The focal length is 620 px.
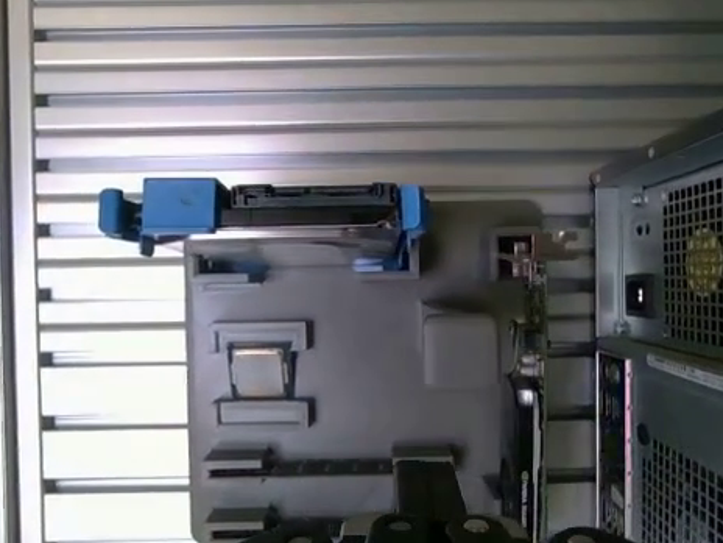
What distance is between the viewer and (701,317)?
0.900 feet

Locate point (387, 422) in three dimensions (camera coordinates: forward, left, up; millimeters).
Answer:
(369, -16, -91)

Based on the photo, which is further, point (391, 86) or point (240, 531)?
point (391, 86)

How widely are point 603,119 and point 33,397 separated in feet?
1.283

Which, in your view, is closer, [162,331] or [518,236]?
[518,236]

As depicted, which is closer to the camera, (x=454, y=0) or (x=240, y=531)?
(x=240, y=531)

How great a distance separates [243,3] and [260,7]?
1.1cm

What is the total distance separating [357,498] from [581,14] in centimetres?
32.6

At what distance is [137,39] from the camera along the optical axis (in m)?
0.385

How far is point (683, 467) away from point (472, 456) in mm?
131

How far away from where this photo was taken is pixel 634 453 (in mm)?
313

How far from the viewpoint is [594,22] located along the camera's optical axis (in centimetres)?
37.8

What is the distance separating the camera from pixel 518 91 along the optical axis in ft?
1.242

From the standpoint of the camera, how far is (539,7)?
0.379m

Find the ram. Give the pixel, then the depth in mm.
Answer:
[335, 462], 365 mm

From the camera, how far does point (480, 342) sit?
234 mm

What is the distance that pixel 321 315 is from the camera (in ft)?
1.218

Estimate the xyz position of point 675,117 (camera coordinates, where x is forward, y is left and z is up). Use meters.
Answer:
(0.375, -0.194, 0.095)
